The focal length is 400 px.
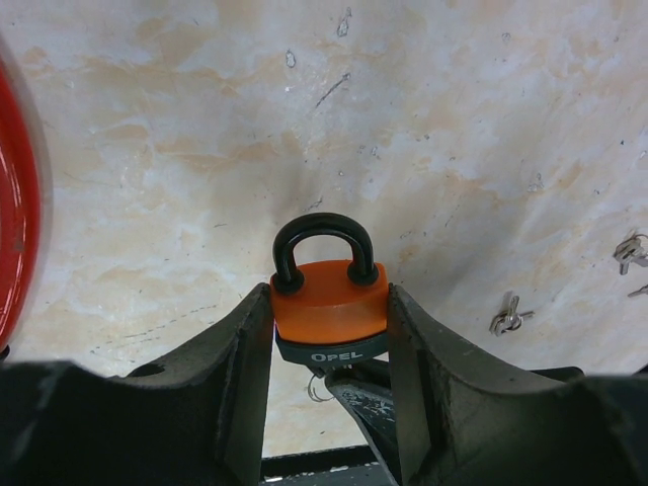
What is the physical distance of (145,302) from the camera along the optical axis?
7.84 inches

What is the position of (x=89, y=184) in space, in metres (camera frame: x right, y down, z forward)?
(-0.097, -0.024, 0.159)

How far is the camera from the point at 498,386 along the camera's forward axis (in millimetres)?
58

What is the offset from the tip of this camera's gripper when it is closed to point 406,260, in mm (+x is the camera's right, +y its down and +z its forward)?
(46, -9, 92)

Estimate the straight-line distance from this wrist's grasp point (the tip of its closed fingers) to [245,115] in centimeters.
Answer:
8.1

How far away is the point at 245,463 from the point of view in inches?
3.74

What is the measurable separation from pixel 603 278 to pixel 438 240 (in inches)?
7.36

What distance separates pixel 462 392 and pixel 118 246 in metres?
0.166

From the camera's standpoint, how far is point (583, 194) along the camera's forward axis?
25.9cm

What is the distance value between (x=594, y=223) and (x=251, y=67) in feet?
0.851

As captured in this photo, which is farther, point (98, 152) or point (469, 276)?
point (469, 276)

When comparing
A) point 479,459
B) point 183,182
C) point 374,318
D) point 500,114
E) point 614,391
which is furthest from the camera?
point 500,114

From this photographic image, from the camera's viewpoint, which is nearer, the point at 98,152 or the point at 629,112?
the point at 98,152

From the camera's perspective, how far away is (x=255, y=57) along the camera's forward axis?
152 millimetres

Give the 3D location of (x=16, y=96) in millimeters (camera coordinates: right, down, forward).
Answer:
(-108, -51, 135)

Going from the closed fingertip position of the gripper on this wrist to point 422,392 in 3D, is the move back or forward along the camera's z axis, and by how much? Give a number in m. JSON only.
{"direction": "back", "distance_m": 0.063}

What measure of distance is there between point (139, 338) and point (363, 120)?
162 mm

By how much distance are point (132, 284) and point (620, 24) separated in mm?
272

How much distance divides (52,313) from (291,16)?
0.562ft

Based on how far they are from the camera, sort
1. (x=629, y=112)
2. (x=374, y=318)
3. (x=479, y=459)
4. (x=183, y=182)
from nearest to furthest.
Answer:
(x=479, y=459) → (x=374, y=318) → (x=183, y=182) → (x=629, y=112)

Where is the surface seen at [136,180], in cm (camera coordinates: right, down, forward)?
(-8.0, -2.6, 16.4)

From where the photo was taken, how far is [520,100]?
0.201 metres

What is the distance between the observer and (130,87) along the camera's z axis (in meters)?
0.144

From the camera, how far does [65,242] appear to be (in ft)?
0.554

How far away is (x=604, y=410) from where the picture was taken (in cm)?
3.4

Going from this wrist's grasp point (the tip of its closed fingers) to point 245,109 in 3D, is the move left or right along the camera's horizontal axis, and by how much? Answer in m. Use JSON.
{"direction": "left", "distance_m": 0.035}

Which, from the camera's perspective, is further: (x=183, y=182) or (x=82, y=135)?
(x=183, y=182)
